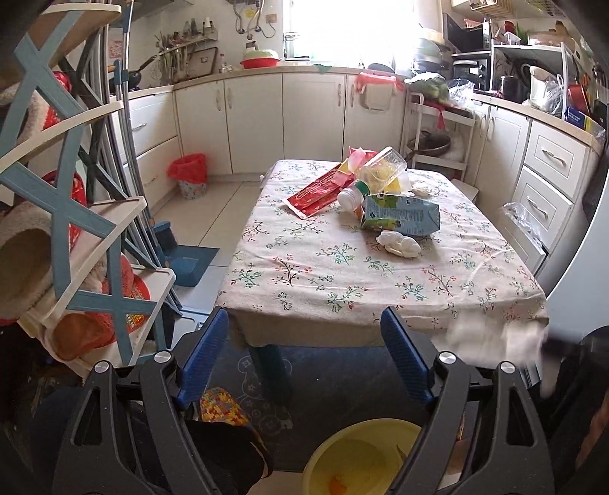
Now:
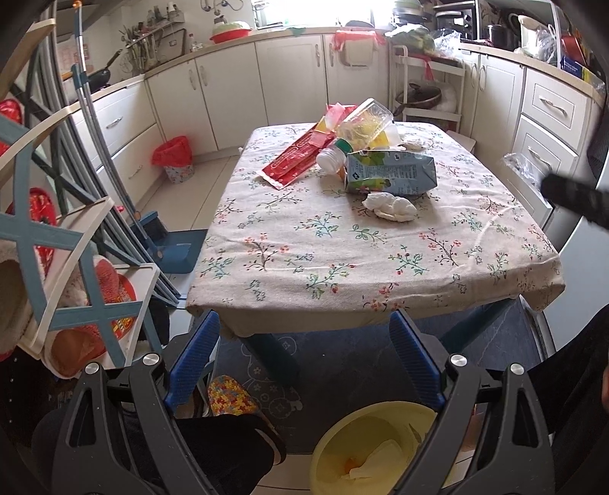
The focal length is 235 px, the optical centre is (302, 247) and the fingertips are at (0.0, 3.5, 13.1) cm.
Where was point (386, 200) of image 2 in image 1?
[395, 238]
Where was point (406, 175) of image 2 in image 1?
[414, 218]
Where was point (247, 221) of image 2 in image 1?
[274, 243]
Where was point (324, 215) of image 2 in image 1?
[342, 246]
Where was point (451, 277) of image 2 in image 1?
[446, 305]
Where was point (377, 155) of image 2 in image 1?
[391, 199]
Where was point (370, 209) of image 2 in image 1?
[382, 245]
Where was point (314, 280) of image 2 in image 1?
[334, 297]
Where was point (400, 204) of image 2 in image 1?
[407, 242]
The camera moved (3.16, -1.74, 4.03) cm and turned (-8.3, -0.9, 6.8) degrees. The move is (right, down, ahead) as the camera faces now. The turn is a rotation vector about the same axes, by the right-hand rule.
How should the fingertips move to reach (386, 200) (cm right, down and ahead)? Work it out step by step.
Match in image 1: (395, 238)
Lens distortion: too large to triangulate
Depth ≈ 26.9 cm
Right of the camera ≈ 10.1 cm
Down from the camera ≈ -5.7 cm
Offset = (right, down, depth) − fingertips = (10.1, -5.7, 26.9) − (0.0, 3.5, 13.1) = (10.1, -9.2, 13.8) cm
Between the fingers? no
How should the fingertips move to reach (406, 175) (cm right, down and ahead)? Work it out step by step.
Match in image 1: (414, 218)
Lens distortion: noticeable, but triangulation still works here
With the camera's turn undone = (414, 218) rotated by (8.3, 0.9, -6.8) degrees = (416, 168)
Parallax in x = 416 − 406 = 10 px
Pixels from centre = 416 − 302 = 114 px
Depth = (focal length × move right − pixels from centre × move ahead) / parallax = (235 × 3.16 − 114 × 4.03) / 10 = (742.6 − 459.42) / 10 = 283.18 / 10 = 28.3 cm
Right of the camera ≈ 14.0 cm
Down from the camera ≈ -9.8 cm
Offset = (right, down, depth) − fingertips = (14.0, -9.8, 28.3) − (0.0, 3.5, 13.1) = (14.0, -13.3, 15.2) cm
Between the fingers? no
